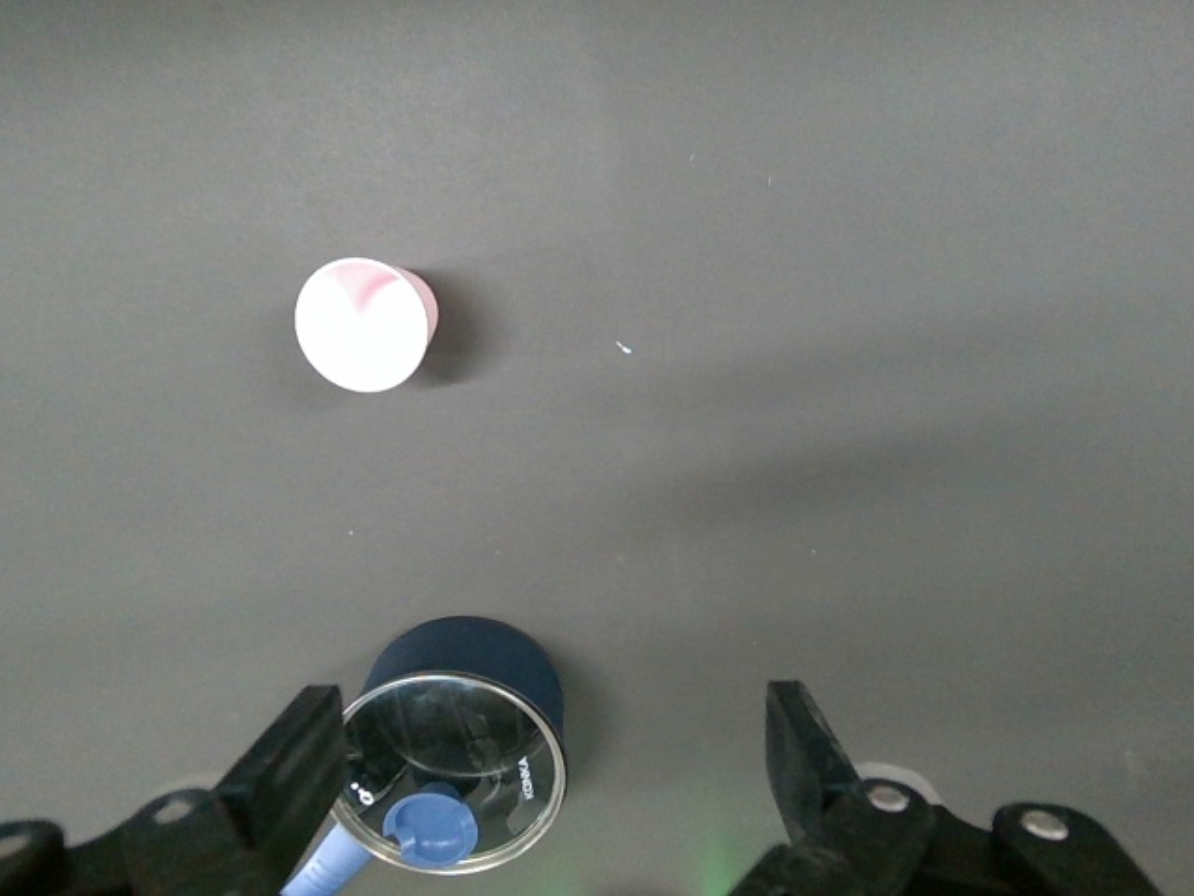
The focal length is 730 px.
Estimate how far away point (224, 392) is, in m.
0.505
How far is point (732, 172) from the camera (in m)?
0.468
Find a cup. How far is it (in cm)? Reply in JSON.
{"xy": [364, 322], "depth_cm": 42.4}
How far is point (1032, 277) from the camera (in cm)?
49.2
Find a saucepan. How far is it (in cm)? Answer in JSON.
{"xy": [461, 740], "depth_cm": 52.6}
